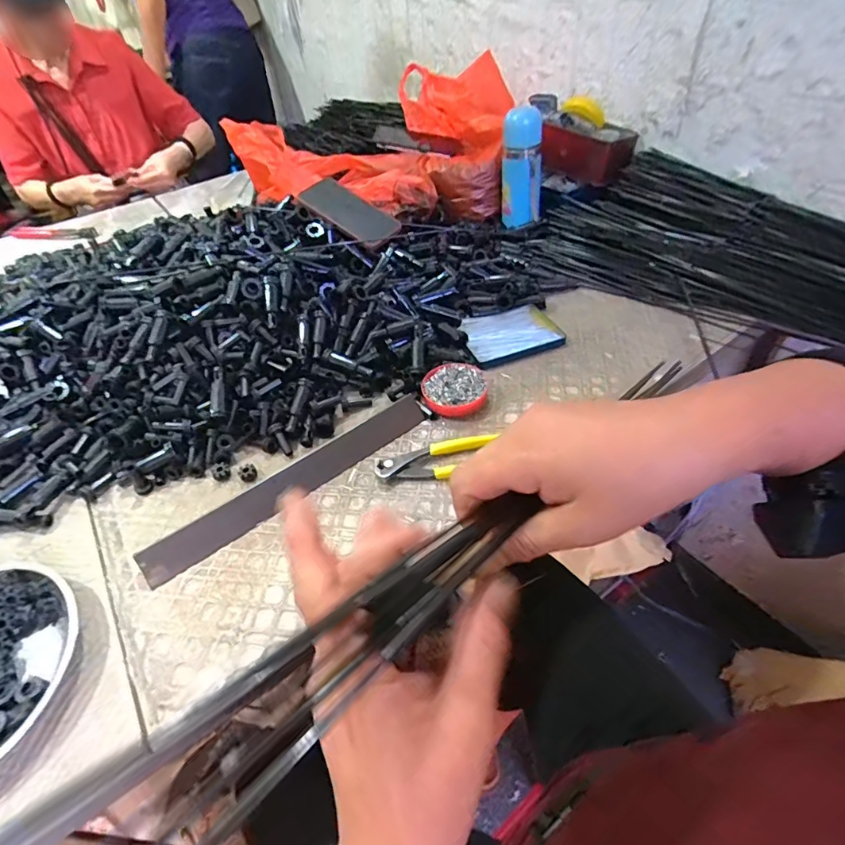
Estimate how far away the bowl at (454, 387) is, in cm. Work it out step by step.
Edge pixels: (420, 389), (488, 390)
True size: about 8.1 cm
Apparent size = sqrt((488 - 420)^2 + (390 - 389)^2) = 68 px
Focal length: about 480 px
Depth = focal length * true size / apparent size = 480 * 8.1 / 68 = 57.2 cm
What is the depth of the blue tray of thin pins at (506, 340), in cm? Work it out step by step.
Edge pixels: (467, 346), (552, 321)
True size: about 12.1 cm
Apparent size = sqrt((552 - 467)^2 + (346 - 321)^2) = 89 px
Depth = focal length * true size / apparent size = 480 * 12.1 / 89 = 65.3 cm
